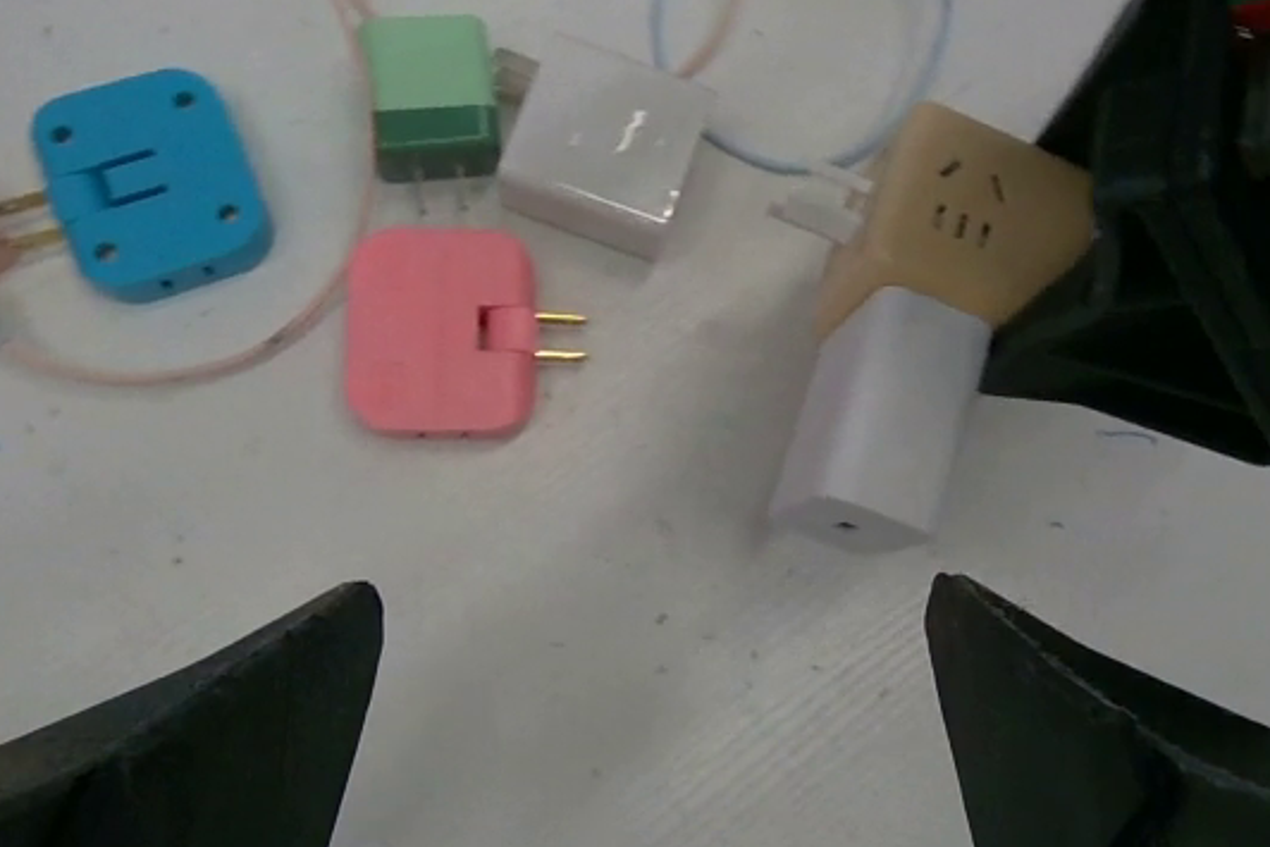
[request] How wide do my fingers need to spread to hold the white plug located at x=605, y=141? Round it.
[reply] 0.06 m.
